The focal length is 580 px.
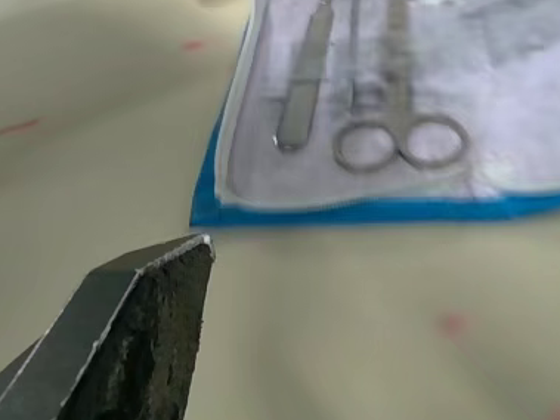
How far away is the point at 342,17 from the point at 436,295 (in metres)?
0.13

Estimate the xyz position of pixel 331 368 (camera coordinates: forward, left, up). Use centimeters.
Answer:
(13.1, -1.2, -3.6)

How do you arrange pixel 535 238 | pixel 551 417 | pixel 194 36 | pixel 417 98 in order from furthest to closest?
pixel 194 36, pixel 417 98, pixel 535 238, pixel 551 417

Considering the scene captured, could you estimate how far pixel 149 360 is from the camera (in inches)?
2.90

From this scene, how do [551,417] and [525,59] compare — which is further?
[525,59]

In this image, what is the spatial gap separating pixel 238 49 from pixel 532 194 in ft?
0.43

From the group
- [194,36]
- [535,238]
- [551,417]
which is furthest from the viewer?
[194,36]

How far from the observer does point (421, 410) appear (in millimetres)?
122

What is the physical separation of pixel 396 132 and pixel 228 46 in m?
0.09

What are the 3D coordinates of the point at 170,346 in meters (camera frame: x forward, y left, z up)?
(0.081, 0.015, -0.019)

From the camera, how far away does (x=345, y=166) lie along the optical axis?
0.17 meters

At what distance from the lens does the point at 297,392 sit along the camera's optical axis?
12.8 cm

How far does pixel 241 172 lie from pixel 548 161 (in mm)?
92

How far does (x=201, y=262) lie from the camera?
0.10 metres

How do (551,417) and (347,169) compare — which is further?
(347,169)

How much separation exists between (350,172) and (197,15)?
0.420ft

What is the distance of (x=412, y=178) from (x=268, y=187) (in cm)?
4.2

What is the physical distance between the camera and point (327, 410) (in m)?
0.12

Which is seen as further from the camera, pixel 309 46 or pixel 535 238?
pixel 309 46

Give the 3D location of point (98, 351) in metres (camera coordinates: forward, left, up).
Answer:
(0.064, 0.019, -0.015)

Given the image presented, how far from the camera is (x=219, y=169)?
0.18 metres

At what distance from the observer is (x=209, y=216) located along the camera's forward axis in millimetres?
170

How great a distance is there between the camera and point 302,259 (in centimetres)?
15.4
